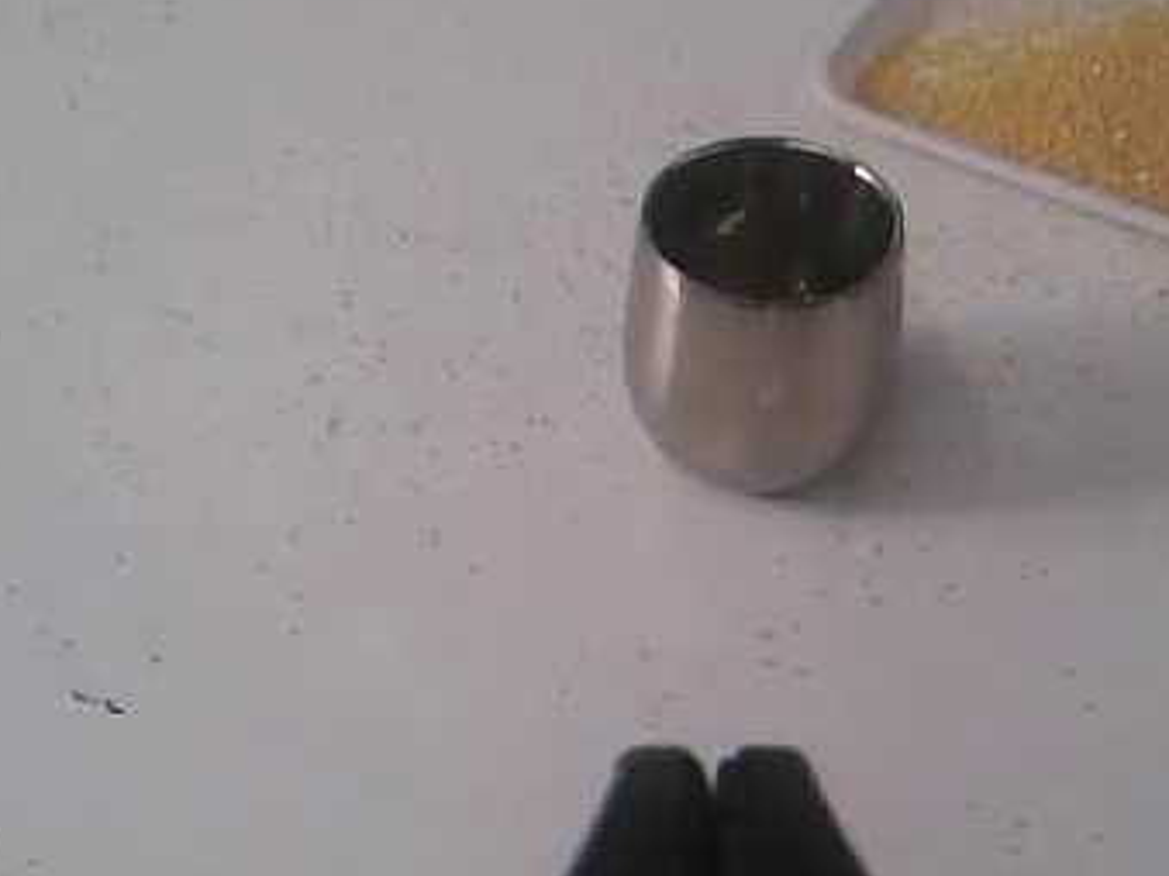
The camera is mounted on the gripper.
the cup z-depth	46.6cm.
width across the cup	7.0cm.
